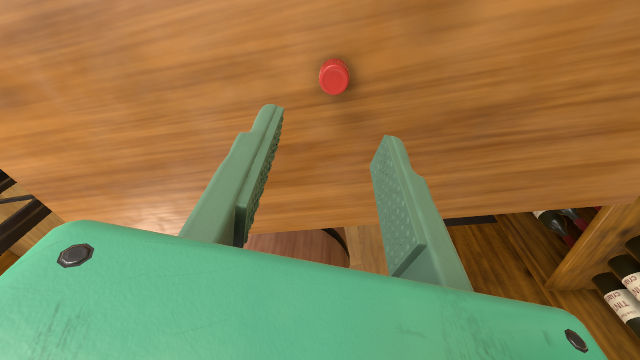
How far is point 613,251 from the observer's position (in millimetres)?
763

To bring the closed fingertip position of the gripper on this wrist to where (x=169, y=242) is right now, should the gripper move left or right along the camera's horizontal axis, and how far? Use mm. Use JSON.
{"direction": "left", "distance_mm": 33}

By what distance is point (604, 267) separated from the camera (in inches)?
32.13

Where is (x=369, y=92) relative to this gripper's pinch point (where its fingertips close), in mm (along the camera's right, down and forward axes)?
(42, -56, 98)

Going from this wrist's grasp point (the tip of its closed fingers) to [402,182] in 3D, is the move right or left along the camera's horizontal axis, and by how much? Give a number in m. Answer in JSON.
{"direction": "right", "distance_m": 0.028}

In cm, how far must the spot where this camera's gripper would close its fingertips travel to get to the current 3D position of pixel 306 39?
11.8

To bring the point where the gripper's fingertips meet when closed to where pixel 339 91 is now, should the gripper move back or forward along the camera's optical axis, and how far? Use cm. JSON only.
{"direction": "forward", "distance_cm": 8.1}

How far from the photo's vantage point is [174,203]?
353 millimetres

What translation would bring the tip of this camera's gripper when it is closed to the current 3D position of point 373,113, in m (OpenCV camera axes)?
(0.048, -0.039, 0.111)

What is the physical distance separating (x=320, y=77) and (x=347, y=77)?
0.023 meters

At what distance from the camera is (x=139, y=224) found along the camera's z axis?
0.387 meters

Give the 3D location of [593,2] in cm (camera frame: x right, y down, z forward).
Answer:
(20.7, -13.4, 19.0)

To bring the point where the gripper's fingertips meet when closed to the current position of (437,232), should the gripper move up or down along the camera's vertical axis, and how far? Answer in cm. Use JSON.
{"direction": "down", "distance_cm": 4.6}

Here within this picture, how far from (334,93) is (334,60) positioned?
2.7 centimetres

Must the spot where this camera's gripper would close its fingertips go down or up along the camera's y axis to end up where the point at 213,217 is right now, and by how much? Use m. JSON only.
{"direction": "down", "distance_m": 0.038}

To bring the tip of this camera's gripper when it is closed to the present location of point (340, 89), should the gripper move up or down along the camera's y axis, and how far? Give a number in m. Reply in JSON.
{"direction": "up", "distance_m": 0.052}

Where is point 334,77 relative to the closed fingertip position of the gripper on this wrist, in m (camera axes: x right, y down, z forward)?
(0.007, -0.060, 0.073)

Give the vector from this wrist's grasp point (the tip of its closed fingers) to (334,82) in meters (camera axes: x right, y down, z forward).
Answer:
(0.007, -0.057, 0.076)

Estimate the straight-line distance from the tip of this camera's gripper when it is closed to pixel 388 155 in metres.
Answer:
0.039
